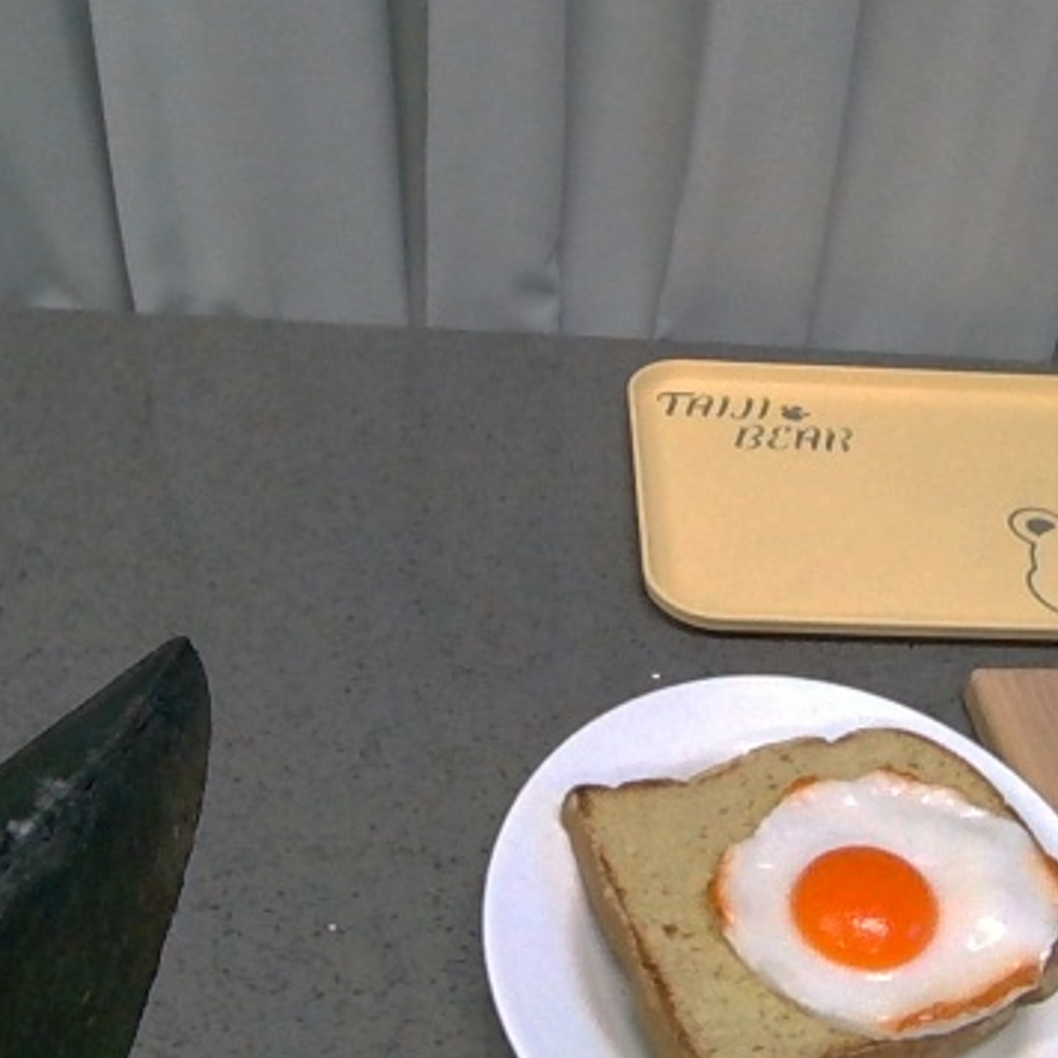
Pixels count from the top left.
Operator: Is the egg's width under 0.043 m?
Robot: No
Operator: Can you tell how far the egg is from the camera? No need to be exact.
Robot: Somewhere near 0.33 m.
